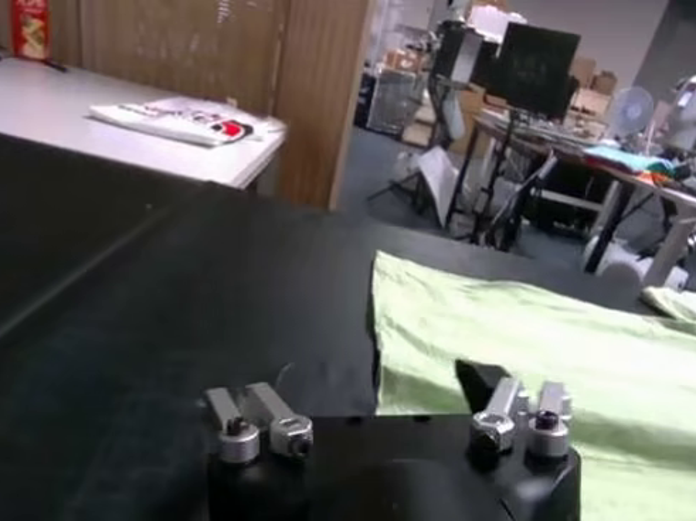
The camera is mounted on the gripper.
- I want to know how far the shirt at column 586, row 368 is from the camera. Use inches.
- 14.4 inches from the camera.
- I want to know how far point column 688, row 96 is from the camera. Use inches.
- 95.8 inches from the camera.
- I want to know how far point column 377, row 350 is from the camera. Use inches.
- 12.8 inches from the camera.
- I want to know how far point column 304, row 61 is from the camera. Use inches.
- 44.0 inches from the camera.
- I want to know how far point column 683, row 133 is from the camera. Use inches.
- 98.3 inches from the camera.
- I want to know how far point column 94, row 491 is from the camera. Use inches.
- 7.5 inches from the camera.
